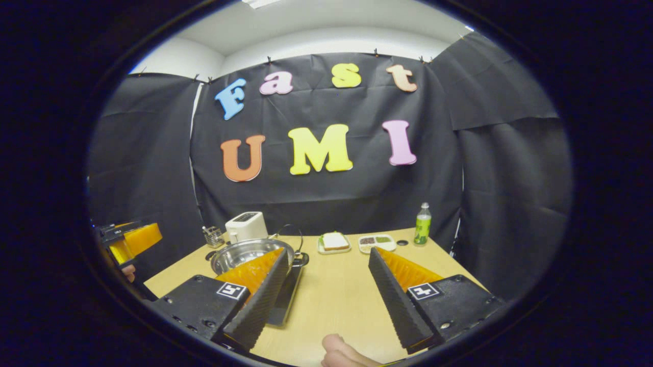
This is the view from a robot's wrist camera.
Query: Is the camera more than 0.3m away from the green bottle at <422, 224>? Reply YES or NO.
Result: YES
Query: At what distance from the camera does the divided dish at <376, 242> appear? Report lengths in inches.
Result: 25.2
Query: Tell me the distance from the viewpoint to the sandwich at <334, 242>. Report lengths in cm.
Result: 65.4
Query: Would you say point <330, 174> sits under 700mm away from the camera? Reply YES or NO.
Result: NO
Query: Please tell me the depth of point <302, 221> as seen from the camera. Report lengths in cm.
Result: 91.4
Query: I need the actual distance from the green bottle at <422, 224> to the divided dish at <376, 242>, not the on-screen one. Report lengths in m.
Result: 0.213
